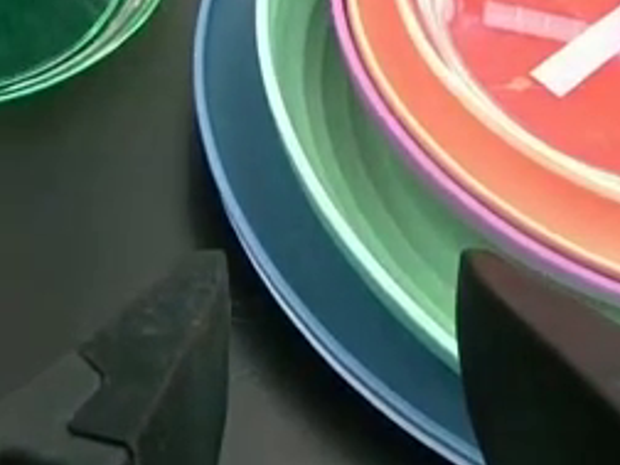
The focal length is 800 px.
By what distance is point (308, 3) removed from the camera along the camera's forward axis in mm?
235

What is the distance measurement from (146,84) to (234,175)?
2.37 inches

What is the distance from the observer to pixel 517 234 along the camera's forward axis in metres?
0.191

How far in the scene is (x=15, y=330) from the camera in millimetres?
203

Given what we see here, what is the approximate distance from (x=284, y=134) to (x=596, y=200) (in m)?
0.079

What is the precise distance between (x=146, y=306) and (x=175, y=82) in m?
0.180

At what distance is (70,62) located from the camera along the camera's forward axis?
246mm

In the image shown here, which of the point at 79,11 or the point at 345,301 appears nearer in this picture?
the point at 345,301

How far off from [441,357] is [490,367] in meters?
0.083

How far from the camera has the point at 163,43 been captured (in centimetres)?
26.1

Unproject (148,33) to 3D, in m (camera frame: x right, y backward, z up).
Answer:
(-0.054, -0.263, 0.067)

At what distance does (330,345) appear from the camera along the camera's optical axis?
7.75 inches

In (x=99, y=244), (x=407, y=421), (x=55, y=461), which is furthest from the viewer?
(x=99, y=244)

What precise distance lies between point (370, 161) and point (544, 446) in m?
0.130

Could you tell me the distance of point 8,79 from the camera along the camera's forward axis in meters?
0.240

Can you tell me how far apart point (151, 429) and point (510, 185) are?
151 millimetres

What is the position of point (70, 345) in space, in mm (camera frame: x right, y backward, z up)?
(-61, -203, -29)

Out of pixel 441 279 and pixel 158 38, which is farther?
pixel 158 38

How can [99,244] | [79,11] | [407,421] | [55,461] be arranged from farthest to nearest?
[79,11]
[99,244]
[407,421]
[55,461]

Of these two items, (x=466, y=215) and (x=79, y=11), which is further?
(x=79, y=11)

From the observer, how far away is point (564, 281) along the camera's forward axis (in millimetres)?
194

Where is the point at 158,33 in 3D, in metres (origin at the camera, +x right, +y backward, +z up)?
(-0.051, -0.263, 0.067)

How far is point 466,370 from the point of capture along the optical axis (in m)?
0.106
